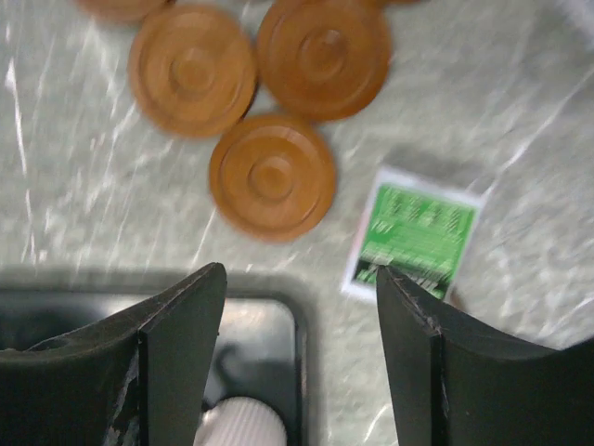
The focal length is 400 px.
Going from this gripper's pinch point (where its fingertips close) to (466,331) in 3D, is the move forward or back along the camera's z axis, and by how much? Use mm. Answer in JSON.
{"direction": "back", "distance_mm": 69}

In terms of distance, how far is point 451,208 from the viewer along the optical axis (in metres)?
0.298

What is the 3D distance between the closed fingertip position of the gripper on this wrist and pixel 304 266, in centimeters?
21.8

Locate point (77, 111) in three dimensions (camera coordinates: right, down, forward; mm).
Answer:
(-196, -99, 366)

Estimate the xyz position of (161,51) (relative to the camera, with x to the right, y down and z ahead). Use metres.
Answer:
(-0.112, -0.143, 0.339)

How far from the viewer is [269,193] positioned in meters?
0.351

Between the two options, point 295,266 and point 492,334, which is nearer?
point 492,334

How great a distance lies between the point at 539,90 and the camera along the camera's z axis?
1.030ft

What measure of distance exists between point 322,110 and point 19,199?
29.7cm

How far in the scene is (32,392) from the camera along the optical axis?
0.051 metres

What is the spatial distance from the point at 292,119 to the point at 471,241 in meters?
0.185

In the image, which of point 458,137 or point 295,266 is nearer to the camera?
point 458,137

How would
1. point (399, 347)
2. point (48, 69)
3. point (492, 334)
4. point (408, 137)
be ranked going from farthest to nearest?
point (48, 69)
point (408, 137)
point (399, 347)
point (492, 334)

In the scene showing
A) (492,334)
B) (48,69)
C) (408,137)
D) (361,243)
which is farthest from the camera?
(48,69)

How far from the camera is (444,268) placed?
30.7 cm

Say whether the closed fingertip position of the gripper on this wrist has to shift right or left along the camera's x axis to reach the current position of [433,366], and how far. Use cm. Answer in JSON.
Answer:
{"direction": "right", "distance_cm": 2.4}

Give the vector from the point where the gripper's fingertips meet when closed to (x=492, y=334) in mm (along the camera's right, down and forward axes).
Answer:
(37, 4, -71)

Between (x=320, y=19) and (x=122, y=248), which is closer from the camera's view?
(x=320, y=19)

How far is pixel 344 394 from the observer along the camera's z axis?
38.4 cm

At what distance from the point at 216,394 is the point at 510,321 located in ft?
0.940

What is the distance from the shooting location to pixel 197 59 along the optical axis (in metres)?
0.338

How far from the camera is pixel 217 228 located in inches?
14.55

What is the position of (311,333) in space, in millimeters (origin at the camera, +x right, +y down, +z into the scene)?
(14, 103, 377)

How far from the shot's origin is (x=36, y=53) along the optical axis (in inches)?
14.23

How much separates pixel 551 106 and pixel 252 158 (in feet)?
0.819

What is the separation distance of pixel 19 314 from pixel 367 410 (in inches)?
14.00

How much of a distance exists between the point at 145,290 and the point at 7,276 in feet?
0.461
